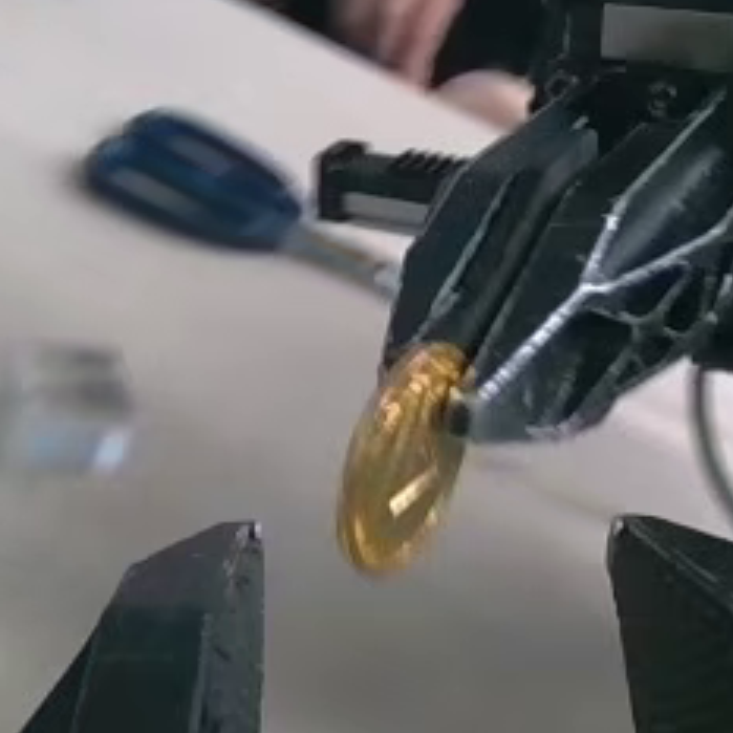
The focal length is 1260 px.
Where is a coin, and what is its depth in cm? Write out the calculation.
Location: (407, 454)
Edge pixels: (371, 575), (436, 345)
Size in pixels = √((436 - 371)² + (575 - 345)²) = 239 px
Actual size ≈ 2.4 cm
Depth = focal length · actual size / size in pixels = 1260 · 2.4 / 239 = 12.7 cm
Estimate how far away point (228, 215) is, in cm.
46.2
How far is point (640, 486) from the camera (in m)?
0.429
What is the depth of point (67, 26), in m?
0.560
